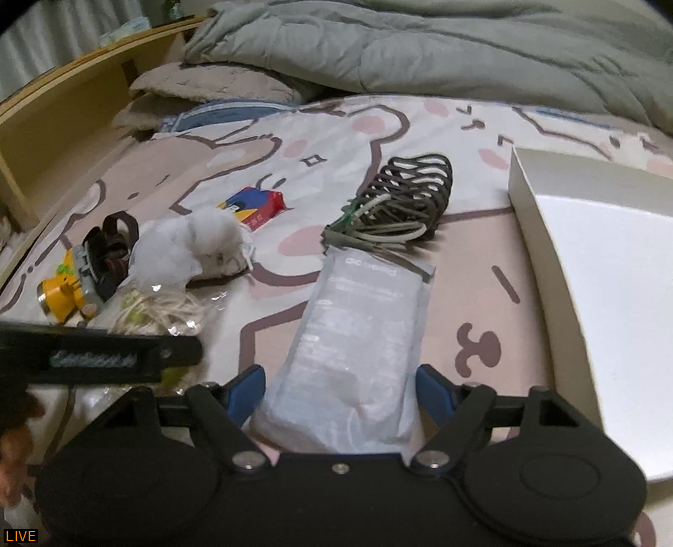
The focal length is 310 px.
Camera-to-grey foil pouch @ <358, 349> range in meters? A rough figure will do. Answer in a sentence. The distance from the camera to the grey foil pouch @ <358, 349> is 0.14 m.
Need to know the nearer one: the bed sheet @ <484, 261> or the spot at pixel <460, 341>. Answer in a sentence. Out of the bed sheet @ <484, 261> and the spot at pixel <460, 341>, closest to the camera is the spot at pixel <460, 341>.
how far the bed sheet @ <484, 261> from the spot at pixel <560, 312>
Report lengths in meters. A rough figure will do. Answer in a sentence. The distance from the bed sheet @ <484, 261> to the spot at pixel <560, 312> is 0.08 m.
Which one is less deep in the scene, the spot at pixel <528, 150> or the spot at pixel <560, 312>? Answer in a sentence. Weighing the spot at pixel <528, 150> against the spot at pixel <560, 312> for camera distance, the nearer is the spot at pixel <560, 312>.
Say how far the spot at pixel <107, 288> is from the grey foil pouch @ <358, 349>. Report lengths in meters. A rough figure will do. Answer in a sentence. The estimated distance from the grey foil pouch @ <358, 349> to the spot at pixel <107, 288> is 0.26 m.
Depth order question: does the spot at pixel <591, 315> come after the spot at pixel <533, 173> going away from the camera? no
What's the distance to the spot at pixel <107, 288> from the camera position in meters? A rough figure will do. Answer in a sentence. Relative to the camera, the spot at pixel <107, 288> sits at a depth of 0.24 m.
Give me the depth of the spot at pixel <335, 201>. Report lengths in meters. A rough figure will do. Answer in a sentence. The range from the camera to the spot at pixel <335, 201> is 0.29 m.
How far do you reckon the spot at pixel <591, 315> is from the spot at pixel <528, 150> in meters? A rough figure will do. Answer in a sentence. As the crow flies, the spot at pixel <591, 315> to the spot at pixel <528, 150> is 0.15 m.
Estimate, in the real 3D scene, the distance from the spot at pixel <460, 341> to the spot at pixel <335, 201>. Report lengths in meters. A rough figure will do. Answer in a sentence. The spot at pixel <335, 201> lies at a distance from the spot at pixel <460, 341> of about 0.18 m.
